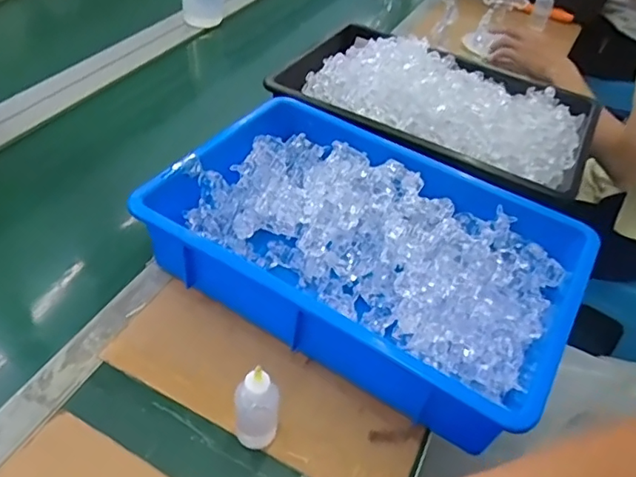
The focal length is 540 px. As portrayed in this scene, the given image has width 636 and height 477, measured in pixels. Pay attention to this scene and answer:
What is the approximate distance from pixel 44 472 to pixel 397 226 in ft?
1.27

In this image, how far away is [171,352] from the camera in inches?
20.39

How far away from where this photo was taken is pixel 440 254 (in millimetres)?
572

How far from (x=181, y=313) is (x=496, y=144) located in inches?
16.58

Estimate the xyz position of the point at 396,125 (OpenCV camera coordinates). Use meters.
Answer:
(0.100, -0.143, 0.689)

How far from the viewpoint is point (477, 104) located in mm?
681

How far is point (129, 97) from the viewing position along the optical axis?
102.2 centimetres

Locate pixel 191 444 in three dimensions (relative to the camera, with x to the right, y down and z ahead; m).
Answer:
(-0.107, 0.173, 0.457)

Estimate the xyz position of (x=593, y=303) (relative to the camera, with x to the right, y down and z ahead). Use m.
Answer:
(0.554, 0.130, 1.094)

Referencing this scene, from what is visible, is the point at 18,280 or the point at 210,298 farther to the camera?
the point at 18,280

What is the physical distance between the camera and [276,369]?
1.677 feet

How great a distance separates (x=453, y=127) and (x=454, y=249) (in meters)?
0.18

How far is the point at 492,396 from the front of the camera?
0.46 meters

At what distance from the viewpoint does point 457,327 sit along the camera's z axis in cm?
50.1

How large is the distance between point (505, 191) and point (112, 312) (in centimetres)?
43.6

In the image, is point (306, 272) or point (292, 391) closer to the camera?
point (292, 391)

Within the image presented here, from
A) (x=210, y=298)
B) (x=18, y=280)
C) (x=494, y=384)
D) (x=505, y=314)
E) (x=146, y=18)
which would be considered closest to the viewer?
(x=494, y=384)

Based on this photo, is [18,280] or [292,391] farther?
[18,280]

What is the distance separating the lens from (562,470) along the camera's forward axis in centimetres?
34.5

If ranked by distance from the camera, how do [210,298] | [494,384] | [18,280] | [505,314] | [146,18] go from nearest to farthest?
[494,384]
[505,314]
[210,298]
[18,280]
[146,18]

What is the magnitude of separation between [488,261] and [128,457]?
15.06 inches

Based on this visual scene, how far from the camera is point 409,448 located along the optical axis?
47.3cm

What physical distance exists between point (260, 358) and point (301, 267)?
0.11m
